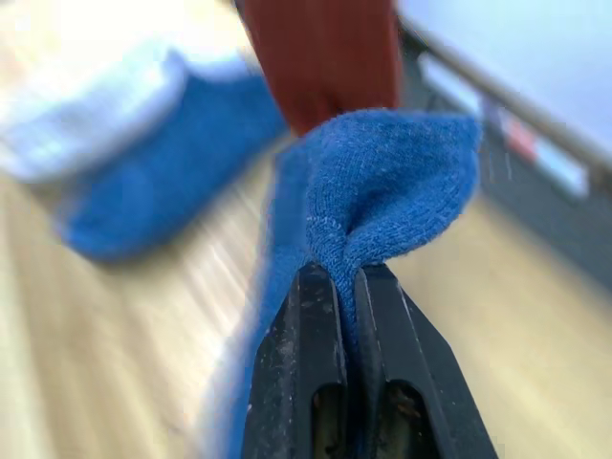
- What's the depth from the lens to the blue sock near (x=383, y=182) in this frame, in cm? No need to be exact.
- 10 centimetres
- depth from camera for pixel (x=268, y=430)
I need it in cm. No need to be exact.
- 5 centimetres
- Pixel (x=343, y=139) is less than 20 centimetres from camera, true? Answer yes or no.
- yes
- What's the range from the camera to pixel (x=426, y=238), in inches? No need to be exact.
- 4 inches
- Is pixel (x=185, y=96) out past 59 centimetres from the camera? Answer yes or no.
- no
